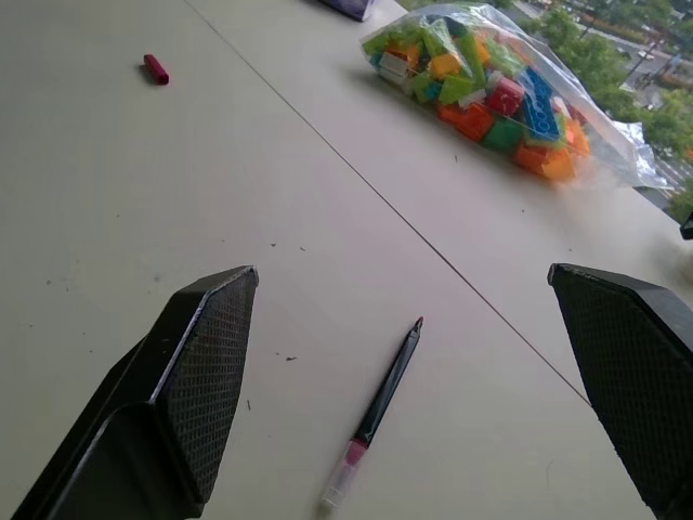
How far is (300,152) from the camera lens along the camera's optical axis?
0.373 metres

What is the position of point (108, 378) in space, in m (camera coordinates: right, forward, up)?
(-0.033, 0.060, -0.017)

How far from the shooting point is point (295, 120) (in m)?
0.403

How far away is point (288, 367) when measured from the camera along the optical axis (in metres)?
0.235

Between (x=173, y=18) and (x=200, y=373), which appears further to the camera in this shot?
(x=173, y=18)

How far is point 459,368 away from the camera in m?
0.275

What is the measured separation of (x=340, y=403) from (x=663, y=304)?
7.25 inches

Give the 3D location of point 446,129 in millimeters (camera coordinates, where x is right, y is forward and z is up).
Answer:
(123, 496, 150)

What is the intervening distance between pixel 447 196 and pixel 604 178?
192 millimetres

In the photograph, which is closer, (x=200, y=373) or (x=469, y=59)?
(x=200, y=373)

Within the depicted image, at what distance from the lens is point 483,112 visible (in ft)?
1.568

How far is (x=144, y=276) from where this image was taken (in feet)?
0.790

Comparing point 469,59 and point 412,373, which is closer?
point 412,373

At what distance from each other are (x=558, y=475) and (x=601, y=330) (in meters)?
0.216

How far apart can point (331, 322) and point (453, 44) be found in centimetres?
36.7

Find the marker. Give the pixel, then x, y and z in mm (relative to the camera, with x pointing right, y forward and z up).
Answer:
(379, 406), at (21, 234, -81)

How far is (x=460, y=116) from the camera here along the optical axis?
0.491 metres

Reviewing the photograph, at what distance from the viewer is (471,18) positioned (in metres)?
0.464
